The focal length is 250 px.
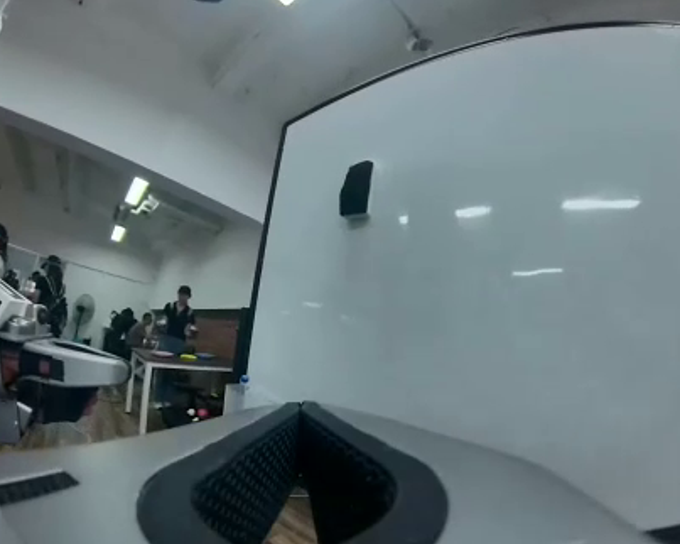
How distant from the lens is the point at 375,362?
0.40m

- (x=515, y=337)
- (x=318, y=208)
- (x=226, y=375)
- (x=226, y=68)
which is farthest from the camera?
(x=226, y=375)

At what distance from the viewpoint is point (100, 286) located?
4.39 metres

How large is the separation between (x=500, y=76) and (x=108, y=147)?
7.274 feet

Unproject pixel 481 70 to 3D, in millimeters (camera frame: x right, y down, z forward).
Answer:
(318, -431, 448)

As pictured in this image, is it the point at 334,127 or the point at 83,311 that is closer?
the point at 334,127

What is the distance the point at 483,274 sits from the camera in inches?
14.29

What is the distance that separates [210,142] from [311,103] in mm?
1112

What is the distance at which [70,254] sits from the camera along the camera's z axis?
391.3cm

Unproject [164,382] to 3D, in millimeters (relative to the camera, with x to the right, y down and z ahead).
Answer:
(-2282, 1476, 2734)

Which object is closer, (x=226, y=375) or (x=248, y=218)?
(x=248, y=218)

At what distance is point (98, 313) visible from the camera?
432.5 centimetres

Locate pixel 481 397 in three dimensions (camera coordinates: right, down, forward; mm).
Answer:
(198, 168, 314)

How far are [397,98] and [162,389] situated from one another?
3.81 meters

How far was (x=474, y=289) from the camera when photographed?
364mm

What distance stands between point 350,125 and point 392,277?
406mm

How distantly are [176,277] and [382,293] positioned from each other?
220.28 inches

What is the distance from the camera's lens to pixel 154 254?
5.39 metres

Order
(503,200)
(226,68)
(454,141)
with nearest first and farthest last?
(503,200) < (454,141) < (226,68)

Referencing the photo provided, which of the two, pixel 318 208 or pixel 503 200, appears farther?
pixel 318 208

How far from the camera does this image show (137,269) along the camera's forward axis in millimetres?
5138

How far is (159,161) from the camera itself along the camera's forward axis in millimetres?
1620

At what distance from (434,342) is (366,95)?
60.3 centimetres
